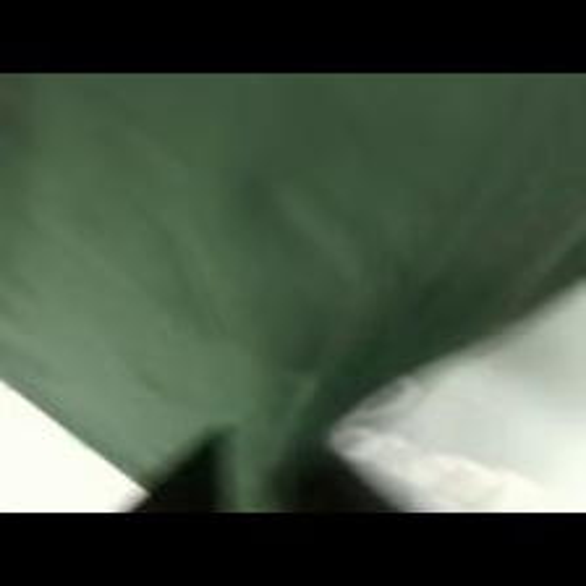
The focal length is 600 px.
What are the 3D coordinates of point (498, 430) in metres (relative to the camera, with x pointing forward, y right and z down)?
(0.156, 0.063, 0.027)

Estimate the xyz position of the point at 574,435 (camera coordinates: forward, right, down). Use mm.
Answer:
(144, 76, 26)

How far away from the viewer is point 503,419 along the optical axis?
0.153 metres

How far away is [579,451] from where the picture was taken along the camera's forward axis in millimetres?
146

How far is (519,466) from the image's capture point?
0.158 metres

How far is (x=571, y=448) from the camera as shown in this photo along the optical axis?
146mm

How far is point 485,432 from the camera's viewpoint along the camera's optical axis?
15.9 cm

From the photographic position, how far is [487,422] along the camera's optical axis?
0.513 ft

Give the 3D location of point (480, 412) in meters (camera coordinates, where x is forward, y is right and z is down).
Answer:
(0.156, 0.059, 0.023)

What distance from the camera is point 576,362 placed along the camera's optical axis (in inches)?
5.23

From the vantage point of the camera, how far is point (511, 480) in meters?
0.162

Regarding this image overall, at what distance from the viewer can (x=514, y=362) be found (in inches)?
5.60
